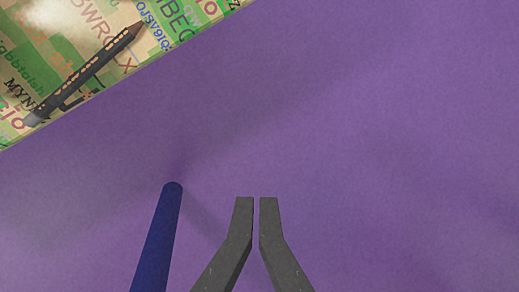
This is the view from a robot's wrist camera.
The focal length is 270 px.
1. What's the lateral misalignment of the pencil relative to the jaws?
left by 119 mm
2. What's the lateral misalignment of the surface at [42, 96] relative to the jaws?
left by 152 mm
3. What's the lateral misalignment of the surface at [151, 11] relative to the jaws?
left by 75 mm
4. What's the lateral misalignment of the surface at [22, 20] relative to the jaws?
left by 153 mm
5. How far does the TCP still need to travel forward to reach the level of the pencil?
82 mm
